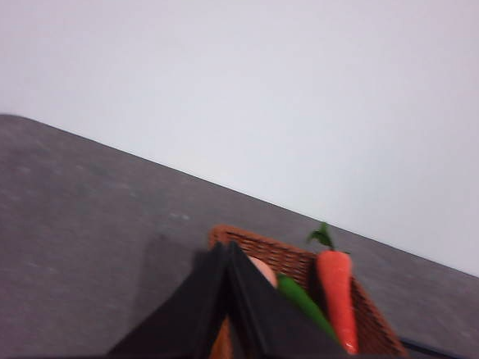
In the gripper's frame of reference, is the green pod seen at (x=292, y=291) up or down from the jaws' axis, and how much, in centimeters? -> Shift 21.2 centimeters down.
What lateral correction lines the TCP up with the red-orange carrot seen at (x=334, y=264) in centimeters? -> 12.6 centimeters to the right, roughly.
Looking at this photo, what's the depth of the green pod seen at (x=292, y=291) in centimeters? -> It's about 42.0 centimeters away.
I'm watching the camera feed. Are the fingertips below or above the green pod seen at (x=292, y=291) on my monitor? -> The fingertips appear above the green pod seen at (x=292, y=291) in the camera image.
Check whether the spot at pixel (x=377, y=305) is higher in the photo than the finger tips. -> No.
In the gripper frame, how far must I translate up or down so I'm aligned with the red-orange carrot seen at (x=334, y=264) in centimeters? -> 19.5 centimeters down.
